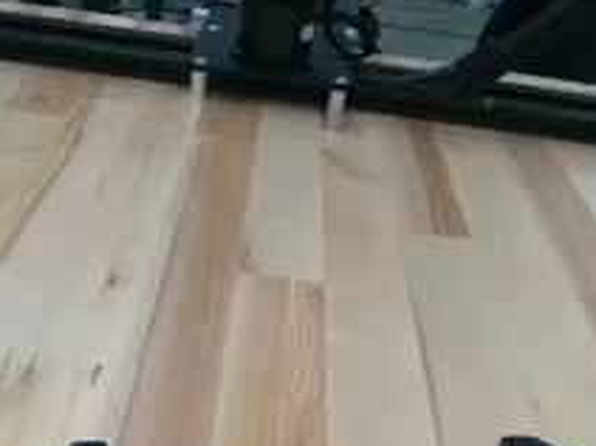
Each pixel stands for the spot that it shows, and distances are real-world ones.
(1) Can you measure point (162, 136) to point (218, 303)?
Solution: I get 22.7 cm.
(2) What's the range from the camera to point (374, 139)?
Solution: It's roughly 69.9 cm from the lens.
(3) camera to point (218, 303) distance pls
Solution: The depth is 43.7 cm.
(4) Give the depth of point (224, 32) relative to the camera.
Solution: Close to 77.8 cm.
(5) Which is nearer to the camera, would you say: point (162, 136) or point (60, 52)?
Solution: Point (162, 136) is the nearer one.
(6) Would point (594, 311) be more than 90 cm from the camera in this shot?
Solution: no
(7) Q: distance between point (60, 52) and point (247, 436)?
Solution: It comes to 48.4 cm.
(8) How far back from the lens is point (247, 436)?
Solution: Roughly 34.8 cm from the viewpoint.
